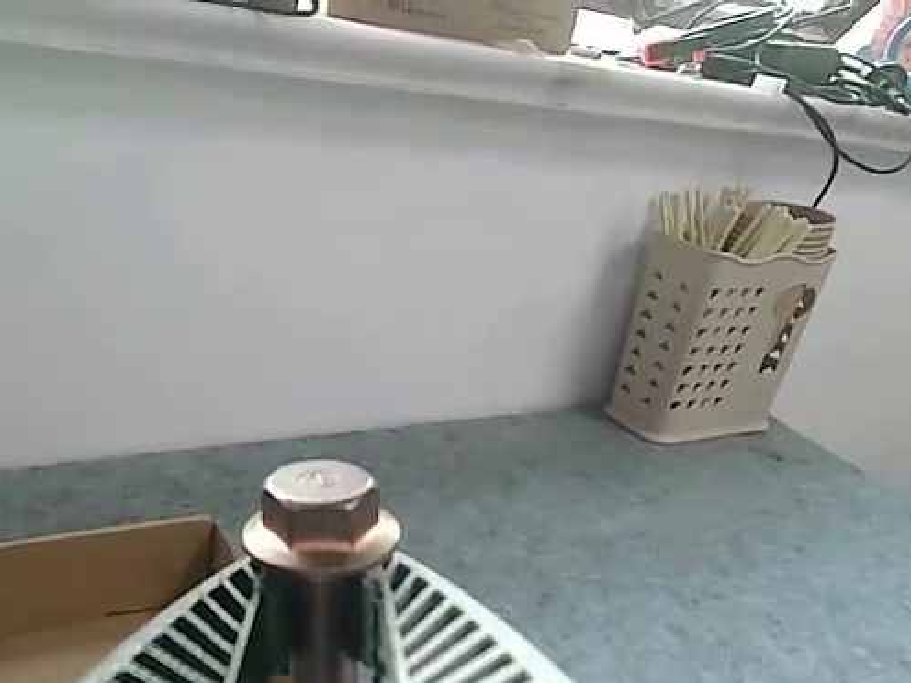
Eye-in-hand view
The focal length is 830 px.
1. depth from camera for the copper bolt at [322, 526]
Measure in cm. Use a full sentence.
From the lens, the copper bolt at [322, 526] is about 11.3 centimeters away.
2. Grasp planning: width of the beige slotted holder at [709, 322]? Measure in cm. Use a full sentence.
The width across the beige slotted holder at [709, 322] works out to 13.8 centimeters.
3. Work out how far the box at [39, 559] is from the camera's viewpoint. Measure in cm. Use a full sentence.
The camera is separated from the box at [39, 559] by 36.5 centimeters.
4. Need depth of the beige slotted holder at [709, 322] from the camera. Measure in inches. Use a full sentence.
From where the picture was taken, the beige slotted holder at [709, 322] is about 23.9 inches away.
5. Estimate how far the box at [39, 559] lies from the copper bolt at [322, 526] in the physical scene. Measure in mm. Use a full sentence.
The distance of the copper bolt at [322, 526] from the box at [39, 559] is about 287 millimeters.
